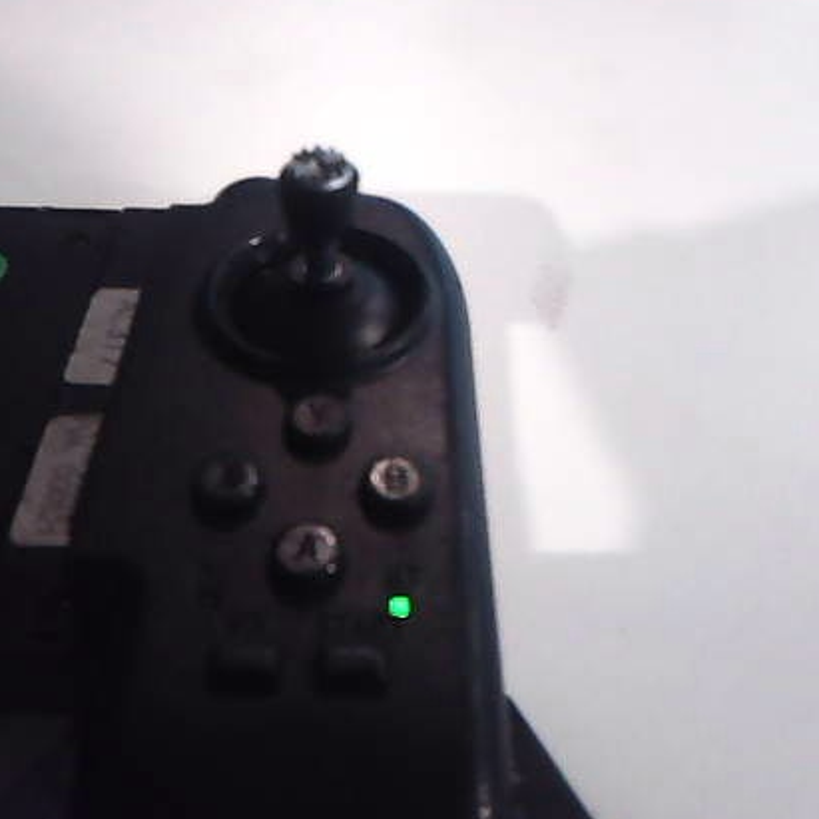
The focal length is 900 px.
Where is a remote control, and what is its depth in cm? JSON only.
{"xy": [289, 664], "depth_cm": 7.9}
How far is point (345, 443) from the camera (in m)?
0.09
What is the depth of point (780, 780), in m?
0.13
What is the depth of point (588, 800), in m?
0.12
